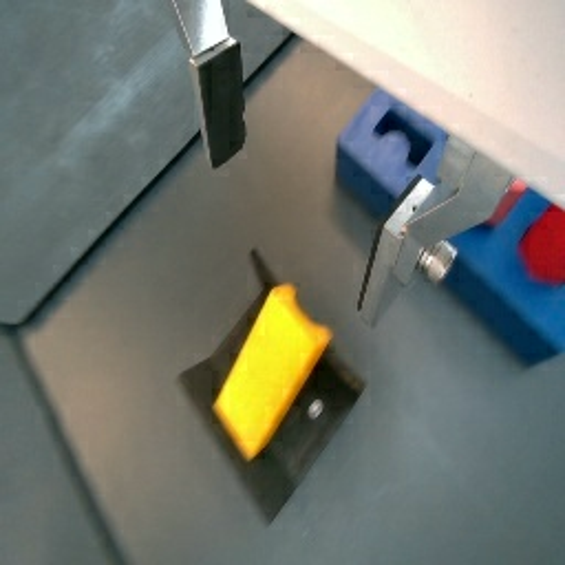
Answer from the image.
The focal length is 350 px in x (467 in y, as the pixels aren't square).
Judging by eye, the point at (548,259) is 254 millimeters from the camera.
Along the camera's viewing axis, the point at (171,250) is 379 millimeters out.
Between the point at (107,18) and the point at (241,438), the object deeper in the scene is the point at (107,18).
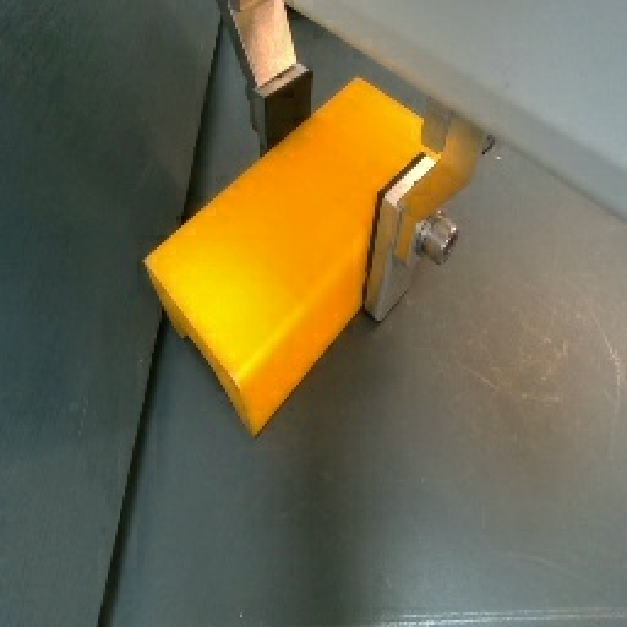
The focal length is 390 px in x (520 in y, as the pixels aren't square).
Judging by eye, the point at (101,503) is 101 millimeters from the camera.
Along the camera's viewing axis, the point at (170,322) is 141 millimeters out.
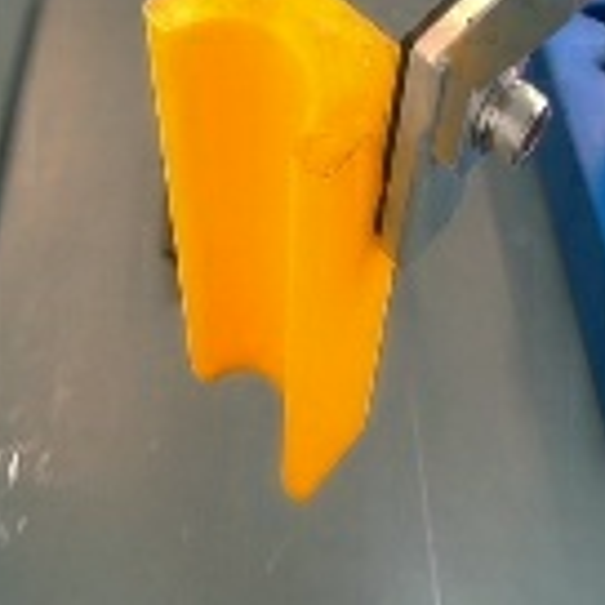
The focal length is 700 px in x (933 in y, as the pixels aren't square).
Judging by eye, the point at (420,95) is 111 millimeters from the camera.
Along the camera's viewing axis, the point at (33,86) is 477 millimeters out.
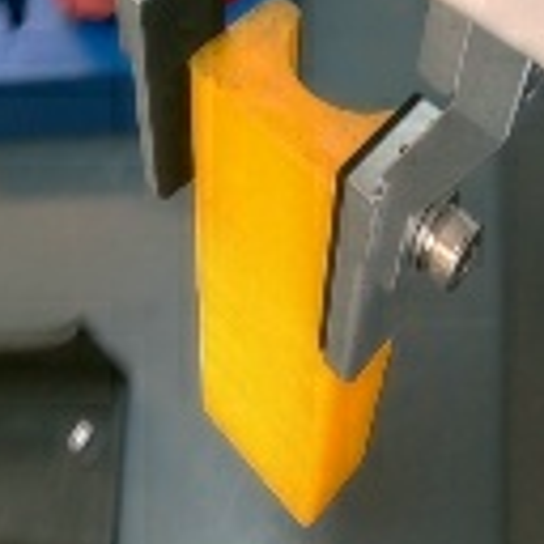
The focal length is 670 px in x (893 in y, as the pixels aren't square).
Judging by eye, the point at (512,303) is 355 millimeters from the camera.
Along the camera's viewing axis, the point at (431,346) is 364 millimeters out.
